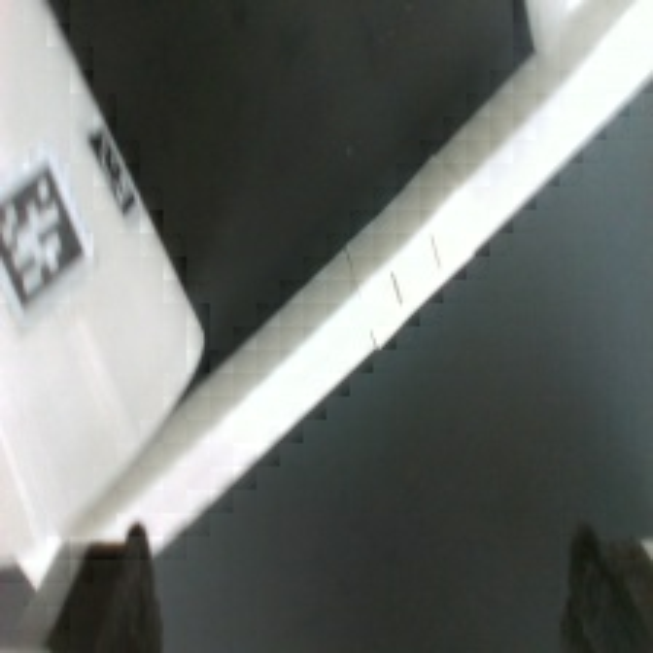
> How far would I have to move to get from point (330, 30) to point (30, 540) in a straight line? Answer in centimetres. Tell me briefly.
The Euclidean distance from point (330, 30) to point (30, 540) measures 16cm.
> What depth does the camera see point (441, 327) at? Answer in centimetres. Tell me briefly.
From where the picture was taken, point (441, 327) is about 26cm away.
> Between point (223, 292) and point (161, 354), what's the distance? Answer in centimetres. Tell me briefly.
Point (161, 354) lies at a distance from point (223, 292) of about 6cm.
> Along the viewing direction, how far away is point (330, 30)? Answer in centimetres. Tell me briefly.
The depth of point (330, 30) is 21cm.
